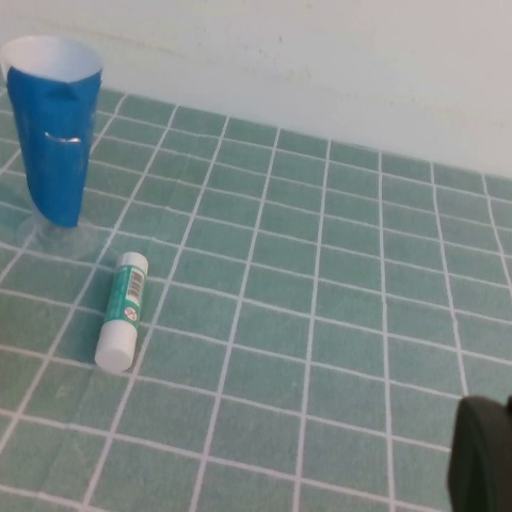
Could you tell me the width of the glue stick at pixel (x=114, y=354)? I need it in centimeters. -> 2.0
